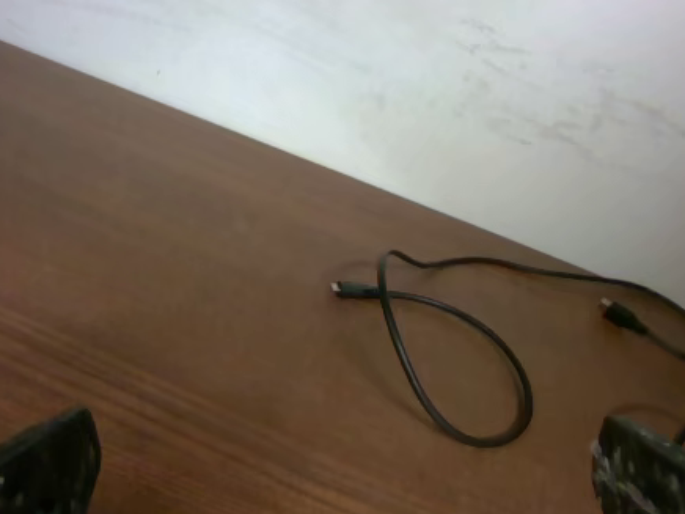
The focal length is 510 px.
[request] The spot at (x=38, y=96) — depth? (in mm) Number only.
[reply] 543
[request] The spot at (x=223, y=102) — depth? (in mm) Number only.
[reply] 620
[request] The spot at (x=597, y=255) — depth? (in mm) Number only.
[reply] 608
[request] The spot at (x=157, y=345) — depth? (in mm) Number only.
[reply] 315
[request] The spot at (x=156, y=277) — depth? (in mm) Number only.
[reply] 365
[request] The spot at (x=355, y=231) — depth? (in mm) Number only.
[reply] 511
